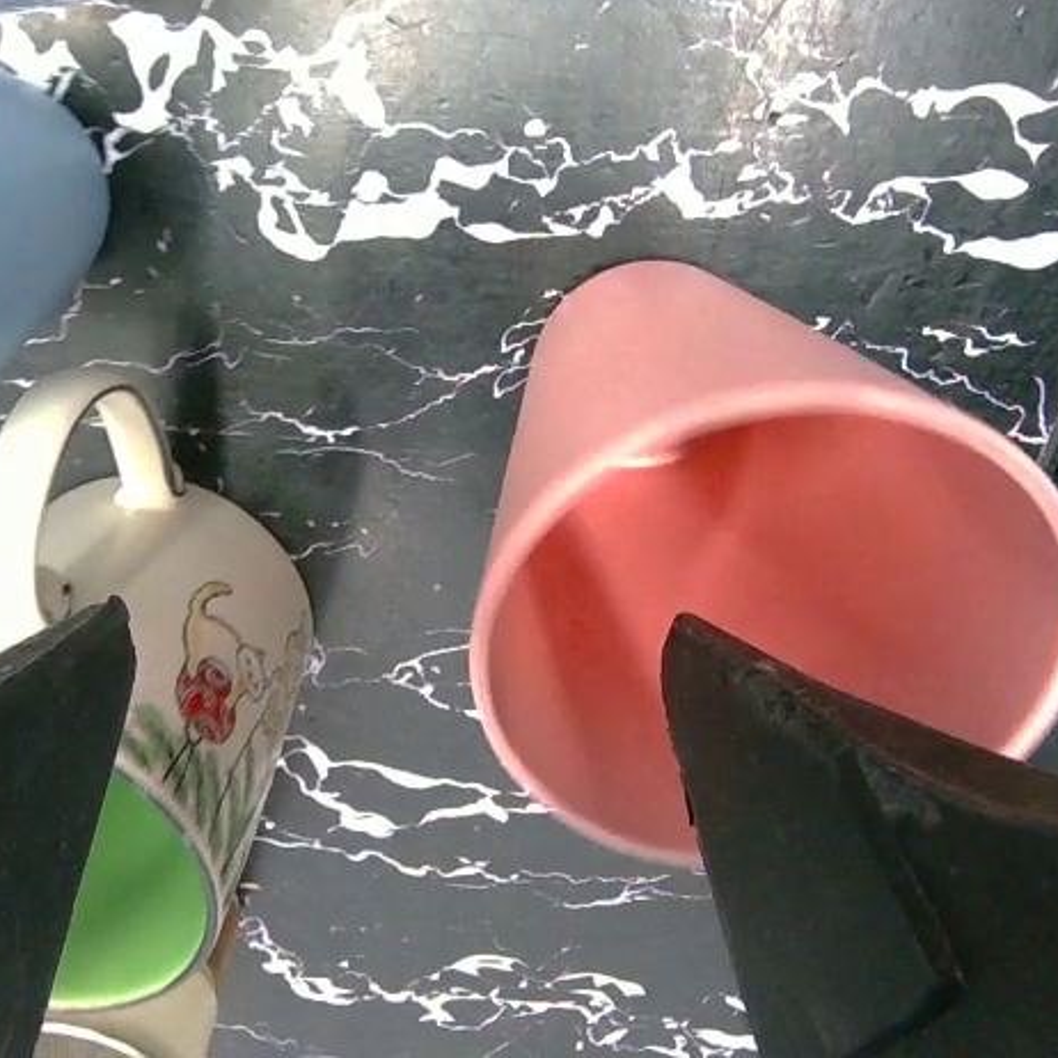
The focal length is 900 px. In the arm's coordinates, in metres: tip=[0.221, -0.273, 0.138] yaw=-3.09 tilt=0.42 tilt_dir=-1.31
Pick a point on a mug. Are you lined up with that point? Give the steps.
Mug: pixel (214, 589)
Where the gripper would land: (437, 395)
Error right in the picture ≈ -0.056 m
Error up in the picture ≈ -0.042 m
Picture right, in the arm's axes = (cos(yaw), sin(yaw)) = (cos(-3.09), sin(-3.09)) = (-0.999, -0.052)
Picture up, in the arm's axes = (-sin(yaw), cos(yaw)) = (0.052, -0.999)
Move = error right * picture right + error up * picture up = -0.056 * (-0.999, -0.052) + (-0.042) * (0.052, -0.999) = (0.054, 0.045) m
New position = tip + move = (0.221, -0.273) + (0.054, 0.045) = (0.275, -0.228) m
Distance to move = sqrt(0.054^2 + 0.045^2) = 0.070 m
Lined up (within 0.02 m)? 0.070 >= 0.02, so no
